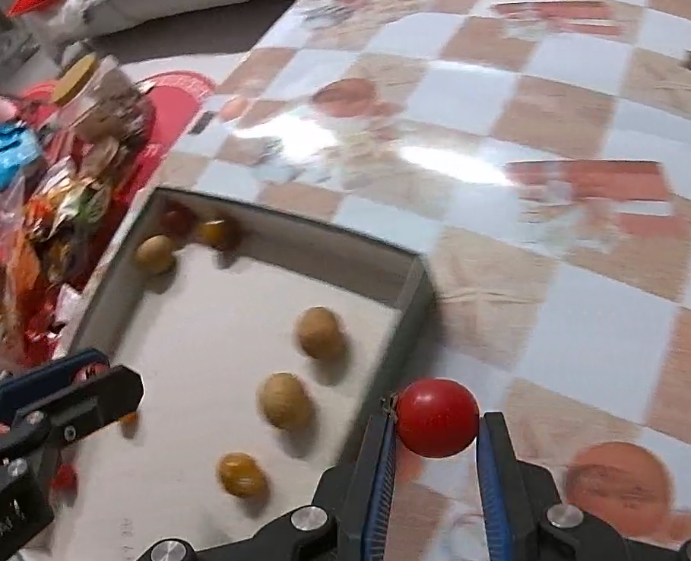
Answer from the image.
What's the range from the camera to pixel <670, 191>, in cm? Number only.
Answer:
20.6
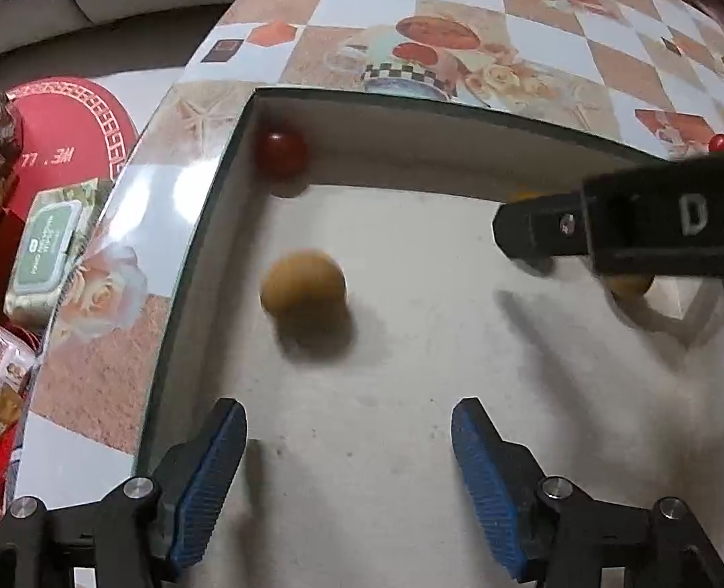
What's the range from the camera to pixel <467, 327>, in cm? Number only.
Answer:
14.7
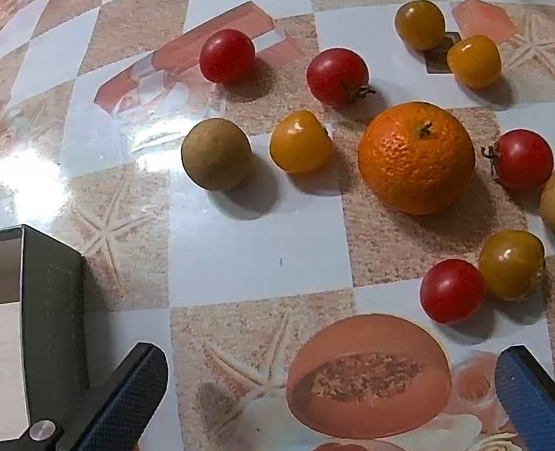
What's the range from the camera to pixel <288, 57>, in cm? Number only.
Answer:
16.0
